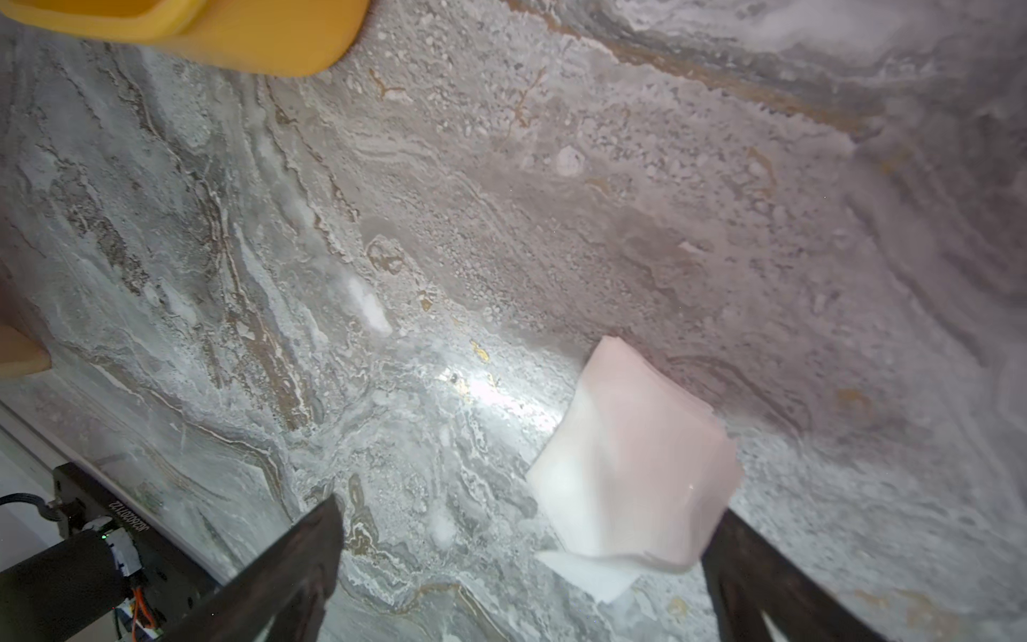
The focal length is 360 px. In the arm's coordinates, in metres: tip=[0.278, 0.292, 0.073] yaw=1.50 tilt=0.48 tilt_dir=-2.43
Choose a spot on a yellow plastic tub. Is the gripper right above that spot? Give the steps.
Yellow plastic tub: at (261, 36)
Going straight down, the gripper lands at: (563, 430)
Offset right in the image ≈ -0.104 m
Offset up in the image ≈ 0.138 m
Image right, in the arm's axes = (cos(yaw), sin(yaw)) = (cos(1.50), sin(1.50)) = (0.071, 0.997)
Image up, in the arm's axes = (-sin(yaw), cos(yaw)) = (-0.997, 0.071)
Move = offset right · image right + offset up · image up = -0.104 · (0.071, 0.997) + 0.138 · (-0.997, 0.071) = (-0.145, -0.094) m
New position = tip + move = (0.278, 0.292) + (-0.145, -0.094) = (0.133, 0.198) m
Distance to move = √((-0.145)² + (-0.094)²) = 0.173 m
Lined up (within 0.02 m)? 0.173 ≥ 0.02, so no
